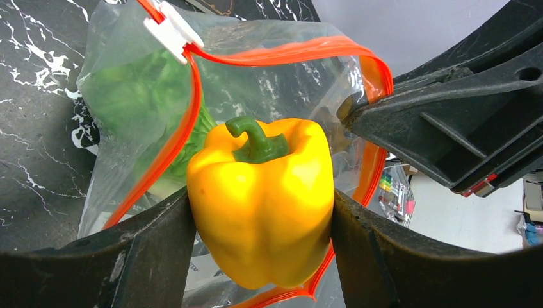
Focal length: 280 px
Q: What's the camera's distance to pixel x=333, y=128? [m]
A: approximately 0.152 meters
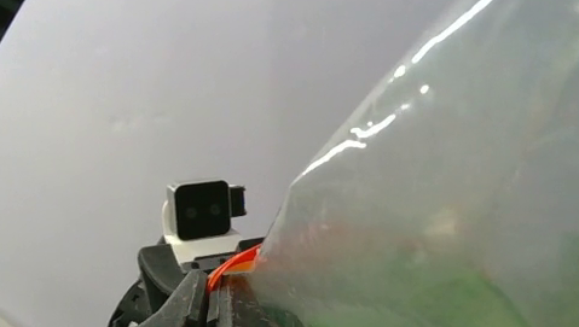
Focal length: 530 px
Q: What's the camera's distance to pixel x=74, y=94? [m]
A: approximately 0.760 meters
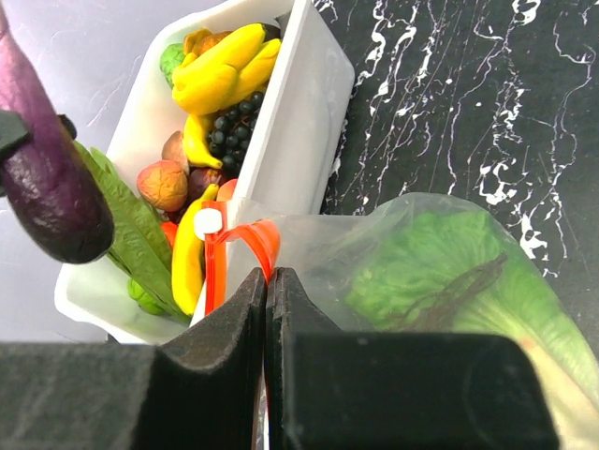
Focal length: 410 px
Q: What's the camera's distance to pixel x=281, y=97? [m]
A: approximately 0.374 meters
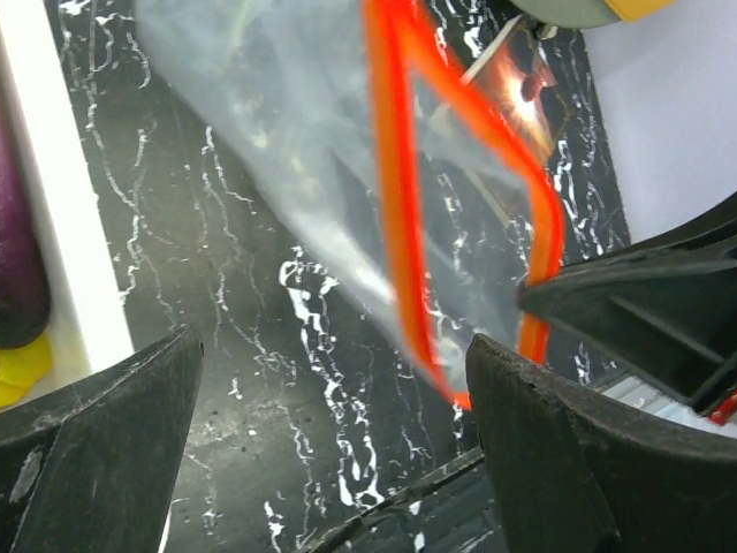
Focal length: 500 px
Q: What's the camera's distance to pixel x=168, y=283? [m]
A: approximately 0.336 meters
